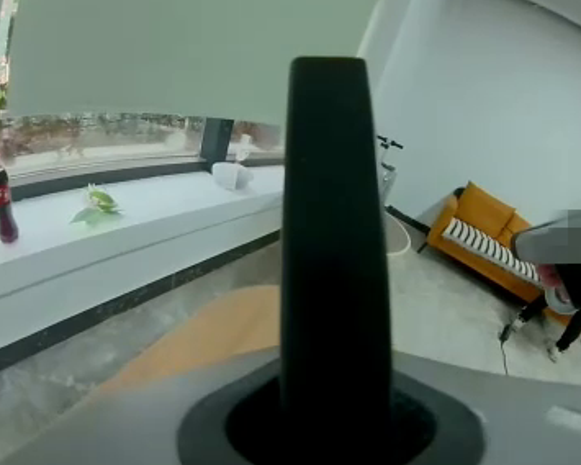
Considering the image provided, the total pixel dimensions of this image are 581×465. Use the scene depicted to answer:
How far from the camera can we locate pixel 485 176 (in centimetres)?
198.4

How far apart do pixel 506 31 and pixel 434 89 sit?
39.47 inches

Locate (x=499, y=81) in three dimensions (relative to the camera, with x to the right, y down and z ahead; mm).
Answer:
(1990, -1499, 1623)

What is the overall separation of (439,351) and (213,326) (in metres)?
1.248

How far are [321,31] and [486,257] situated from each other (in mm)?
1975

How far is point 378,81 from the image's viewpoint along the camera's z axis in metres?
1.467

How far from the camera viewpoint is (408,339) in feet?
3.785

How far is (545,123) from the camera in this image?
1.480 m

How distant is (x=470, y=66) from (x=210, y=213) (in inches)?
106.70

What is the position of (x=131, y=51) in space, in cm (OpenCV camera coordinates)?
(-49.5, -52.8, 58.5)

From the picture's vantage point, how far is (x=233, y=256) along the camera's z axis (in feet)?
4.212

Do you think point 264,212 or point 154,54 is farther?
point 264,212

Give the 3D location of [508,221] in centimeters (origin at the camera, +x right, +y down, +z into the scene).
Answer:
(202.0, -8.7, 176.2)

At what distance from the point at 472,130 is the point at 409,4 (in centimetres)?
140.1

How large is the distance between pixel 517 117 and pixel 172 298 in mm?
3087

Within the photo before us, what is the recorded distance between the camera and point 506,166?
1834mm

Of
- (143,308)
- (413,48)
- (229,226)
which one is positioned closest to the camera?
(143,308)

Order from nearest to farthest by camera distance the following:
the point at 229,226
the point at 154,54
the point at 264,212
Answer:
the point at 154,54 → the point at 229,226 → the point at 264,212

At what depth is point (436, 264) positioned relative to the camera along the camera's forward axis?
193.2 cm

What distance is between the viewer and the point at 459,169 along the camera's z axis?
212.0 cm

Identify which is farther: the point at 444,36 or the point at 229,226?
the point at 444,36

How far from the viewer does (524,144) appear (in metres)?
1.668

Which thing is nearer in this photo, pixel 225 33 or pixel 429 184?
pixel 225 33
